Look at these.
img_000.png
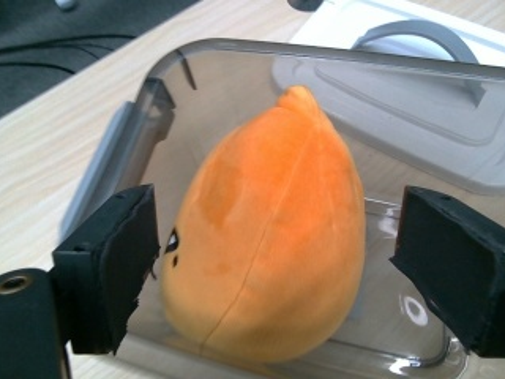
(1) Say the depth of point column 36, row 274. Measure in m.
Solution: ~0.064 metres
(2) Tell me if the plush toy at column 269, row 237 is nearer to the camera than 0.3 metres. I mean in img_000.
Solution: yes
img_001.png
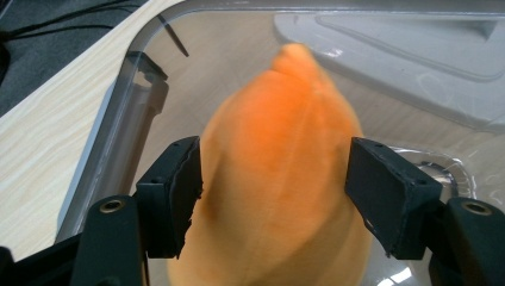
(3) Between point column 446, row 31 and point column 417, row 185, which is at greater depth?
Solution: point column 446, row 31
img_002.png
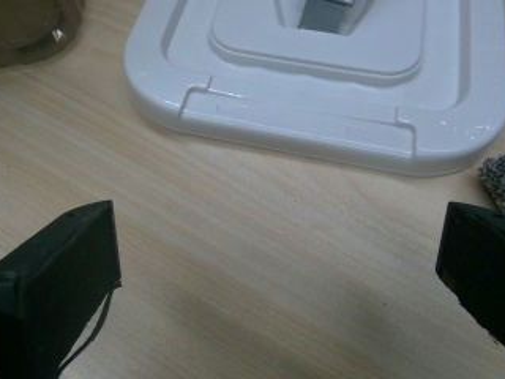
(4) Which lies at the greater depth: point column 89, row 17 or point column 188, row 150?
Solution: point column 89, row 17
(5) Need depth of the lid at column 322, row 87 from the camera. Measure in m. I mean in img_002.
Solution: ~0.152 metres
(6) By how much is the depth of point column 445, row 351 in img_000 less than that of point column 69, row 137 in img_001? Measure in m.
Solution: 0.044 metres
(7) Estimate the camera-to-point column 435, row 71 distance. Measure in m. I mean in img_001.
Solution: ~0.229 metres
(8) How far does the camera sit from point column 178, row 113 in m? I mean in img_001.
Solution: ~0.260 metres
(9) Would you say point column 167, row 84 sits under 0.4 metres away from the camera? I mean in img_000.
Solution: yes
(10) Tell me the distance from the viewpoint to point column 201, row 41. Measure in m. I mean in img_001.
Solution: ~0.283 metres
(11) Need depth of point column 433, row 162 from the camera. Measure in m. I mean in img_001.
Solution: ~0.206 metres
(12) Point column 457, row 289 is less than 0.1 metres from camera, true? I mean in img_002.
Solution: yes
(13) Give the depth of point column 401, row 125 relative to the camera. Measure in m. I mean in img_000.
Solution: ~0.308 metres
